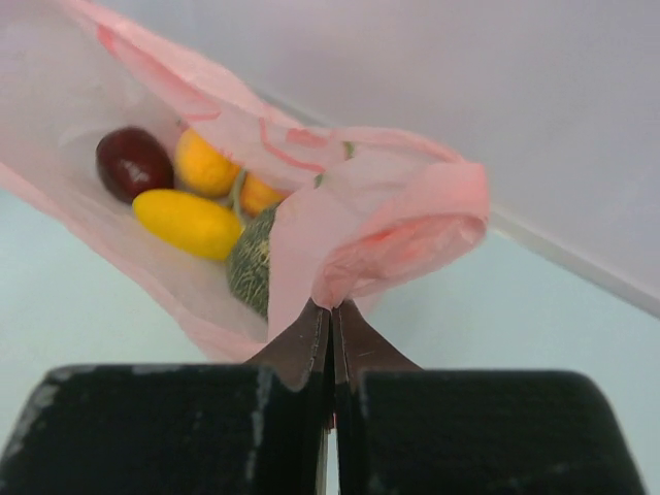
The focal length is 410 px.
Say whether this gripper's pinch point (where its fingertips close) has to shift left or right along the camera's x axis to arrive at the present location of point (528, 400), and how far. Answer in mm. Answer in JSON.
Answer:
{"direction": "right", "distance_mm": 17}

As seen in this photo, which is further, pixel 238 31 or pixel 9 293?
pixel 238 31

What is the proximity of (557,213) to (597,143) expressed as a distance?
10.5 centimetres

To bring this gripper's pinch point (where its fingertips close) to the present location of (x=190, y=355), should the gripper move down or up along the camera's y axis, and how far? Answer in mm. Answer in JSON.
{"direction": "down", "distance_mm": 82}

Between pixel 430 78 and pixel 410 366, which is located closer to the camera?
pixel 410 366

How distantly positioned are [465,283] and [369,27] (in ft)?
0.949

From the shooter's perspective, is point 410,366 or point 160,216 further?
point 160,216

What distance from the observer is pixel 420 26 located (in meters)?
0.379

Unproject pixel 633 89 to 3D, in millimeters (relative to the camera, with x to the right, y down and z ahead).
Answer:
(246, -133, 328)

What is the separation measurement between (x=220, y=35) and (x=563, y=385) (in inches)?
23.32

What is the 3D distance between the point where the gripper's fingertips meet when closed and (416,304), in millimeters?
300

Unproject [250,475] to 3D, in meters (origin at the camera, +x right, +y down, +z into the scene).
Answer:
(-0.007, 0.017, 0.031)

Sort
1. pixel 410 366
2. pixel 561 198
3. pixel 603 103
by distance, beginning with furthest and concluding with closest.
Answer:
pixel 561 198 > pixel 603 103 > pixel 410 366

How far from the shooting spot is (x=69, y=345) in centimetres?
37.1

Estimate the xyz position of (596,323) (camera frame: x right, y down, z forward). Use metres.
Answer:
(0.294, 0.082, 0.448)

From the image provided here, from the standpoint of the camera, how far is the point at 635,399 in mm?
412

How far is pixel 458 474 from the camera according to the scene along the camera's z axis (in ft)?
0.097

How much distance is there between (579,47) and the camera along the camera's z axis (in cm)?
32.6

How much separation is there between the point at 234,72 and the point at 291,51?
122 mm

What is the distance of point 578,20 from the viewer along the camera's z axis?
31.2cm

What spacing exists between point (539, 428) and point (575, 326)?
0.488 metres

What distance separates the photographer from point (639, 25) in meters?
0.296

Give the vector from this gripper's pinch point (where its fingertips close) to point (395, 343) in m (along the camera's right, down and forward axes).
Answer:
(0.063, 0.078, 0.261)

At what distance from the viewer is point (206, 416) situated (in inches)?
1.26

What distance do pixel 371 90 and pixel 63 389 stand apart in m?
0.480

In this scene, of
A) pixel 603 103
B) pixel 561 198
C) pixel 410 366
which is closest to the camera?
pixel 410 366

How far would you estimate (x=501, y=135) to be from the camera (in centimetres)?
42.5
